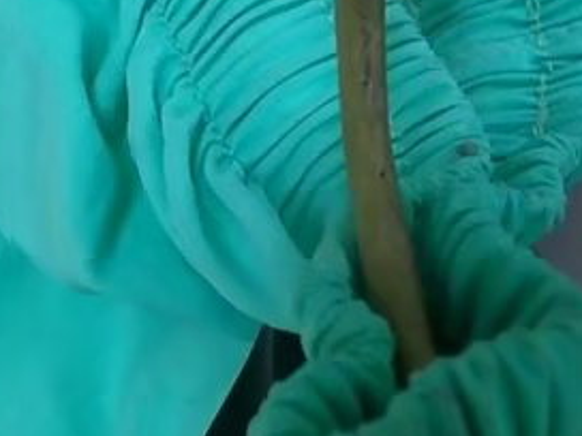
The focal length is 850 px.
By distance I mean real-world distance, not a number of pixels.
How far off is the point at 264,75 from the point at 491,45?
3.2 cm

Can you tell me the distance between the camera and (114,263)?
11.7cm

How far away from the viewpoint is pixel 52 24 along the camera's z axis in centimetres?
11.1

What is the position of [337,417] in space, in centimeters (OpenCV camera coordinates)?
(0.4, 1.5, 6.5)

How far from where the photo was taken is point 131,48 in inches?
4.25

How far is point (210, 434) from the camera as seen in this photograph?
6.9 cm

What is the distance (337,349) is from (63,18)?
0.221ft

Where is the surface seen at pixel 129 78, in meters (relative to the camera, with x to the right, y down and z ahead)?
(-0.021, -0.018, 0.107)

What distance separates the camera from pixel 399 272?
6.6 cm

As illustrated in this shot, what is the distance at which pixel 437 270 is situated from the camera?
0.223 ft

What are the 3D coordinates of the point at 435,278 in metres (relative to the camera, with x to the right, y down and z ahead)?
(0.012, 0.005, 0.068)

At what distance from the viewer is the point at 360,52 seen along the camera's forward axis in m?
0.074

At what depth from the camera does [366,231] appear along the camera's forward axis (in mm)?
68

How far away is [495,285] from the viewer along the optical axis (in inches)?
2.55

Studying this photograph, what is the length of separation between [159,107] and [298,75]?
0.067 feet
